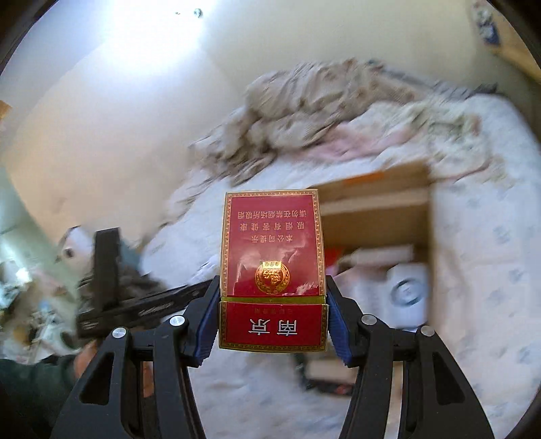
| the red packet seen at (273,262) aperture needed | 5cm |
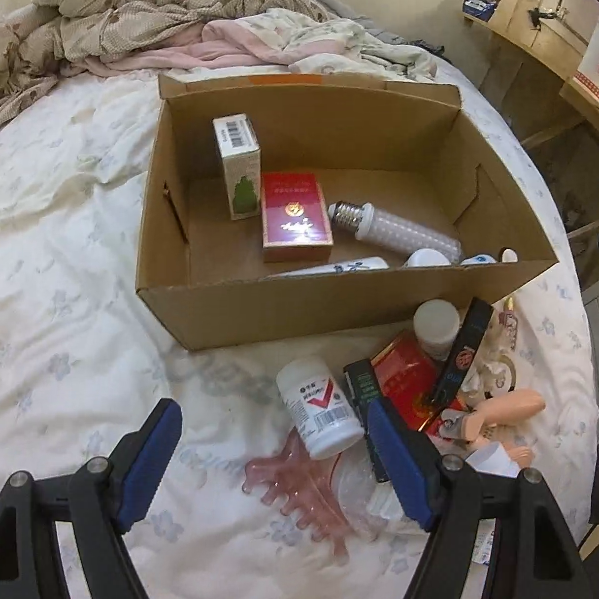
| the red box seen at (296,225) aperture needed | 5cm |
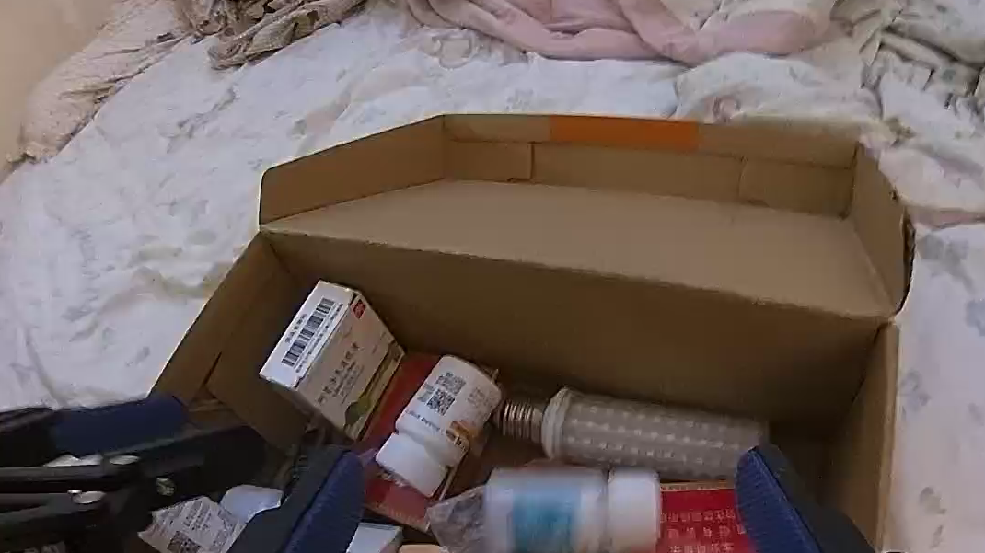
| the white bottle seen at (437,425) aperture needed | 3cm |
